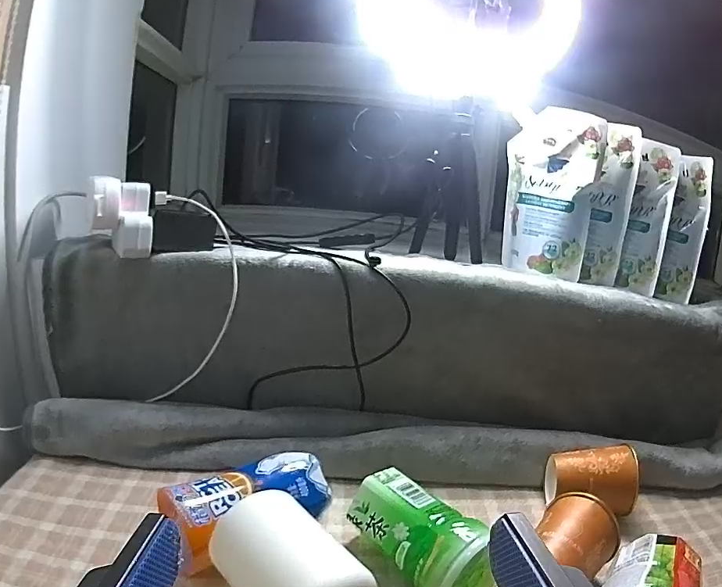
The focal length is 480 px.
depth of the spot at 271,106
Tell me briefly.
Looks like 1155 millimeters.
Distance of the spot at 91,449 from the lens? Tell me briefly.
Roughly 390 millimeters from the viewpoint.
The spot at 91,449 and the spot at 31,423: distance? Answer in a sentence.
I get 71 millimeters.
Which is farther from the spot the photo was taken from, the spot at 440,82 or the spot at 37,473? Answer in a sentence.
That's the spot at 440,82.
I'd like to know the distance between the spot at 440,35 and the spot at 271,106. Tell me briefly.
approx 759 millimeters
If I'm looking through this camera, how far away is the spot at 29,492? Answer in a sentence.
It's about 330 millimeters away.
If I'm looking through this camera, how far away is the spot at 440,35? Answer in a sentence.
That's 486 millimeters.
